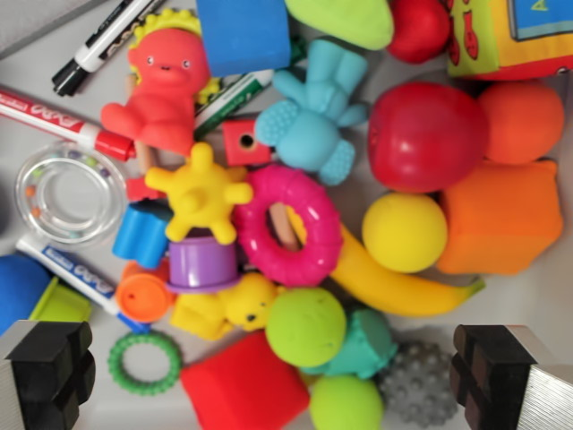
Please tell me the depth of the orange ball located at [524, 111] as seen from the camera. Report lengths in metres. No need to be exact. 0.30 metres from the camera.
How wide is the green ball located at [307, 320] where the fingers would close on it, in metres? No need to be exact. Maybe 0.06 metres.
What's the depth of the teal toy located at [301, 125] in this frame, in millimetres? About 309 millimetres.
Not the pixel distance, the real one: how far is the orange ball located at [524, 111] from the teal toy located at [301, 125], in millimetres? Approximately 146 millimetres.
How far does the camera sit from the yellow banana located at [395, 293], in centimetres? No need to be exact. About 35 centimetres.
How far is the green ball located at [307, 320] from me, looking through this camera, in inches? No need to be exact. Maybe 13 inches.
